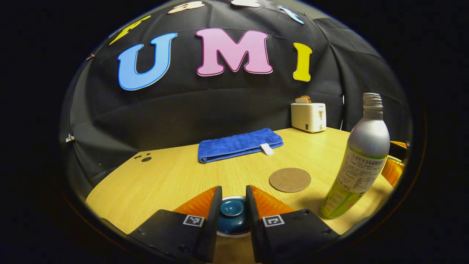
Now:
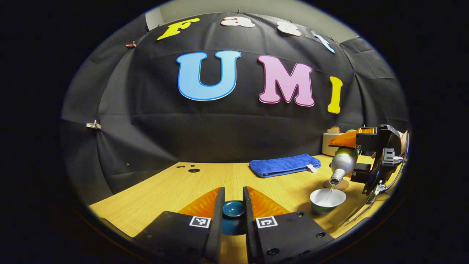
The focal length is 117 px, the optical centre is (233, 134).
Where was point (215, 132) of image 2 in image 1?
[159, 117]
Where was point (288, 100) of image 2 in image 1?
[235, 69]
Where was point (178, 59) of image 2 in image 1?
[119, 57]
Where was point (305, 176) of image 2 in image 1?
[254, 160]
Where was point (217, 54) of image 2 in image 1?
[152, 41]
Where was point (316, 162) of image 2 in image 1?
[276, 140]
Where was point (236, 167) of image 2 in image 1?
[186, 150]
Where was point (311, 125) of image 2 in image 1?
[273, 95]
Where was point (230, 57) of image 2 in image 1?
[164, 40]
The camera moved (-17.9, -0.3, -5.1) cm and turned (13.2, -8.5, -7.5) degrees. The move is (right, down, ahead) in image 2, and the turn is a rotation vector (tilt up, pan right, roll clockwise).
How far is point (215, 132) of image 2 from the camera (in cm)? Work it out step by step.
In image 1: (159, 117)
Lens distortion: too large to triangulate
Depth by eye ~ 57.4 cm
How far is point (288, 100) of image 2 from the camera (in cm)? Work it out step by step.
In image 1: (235, 69)
Lens distortion: too large to triangulate
Depth by eye ~ 56.2 cm
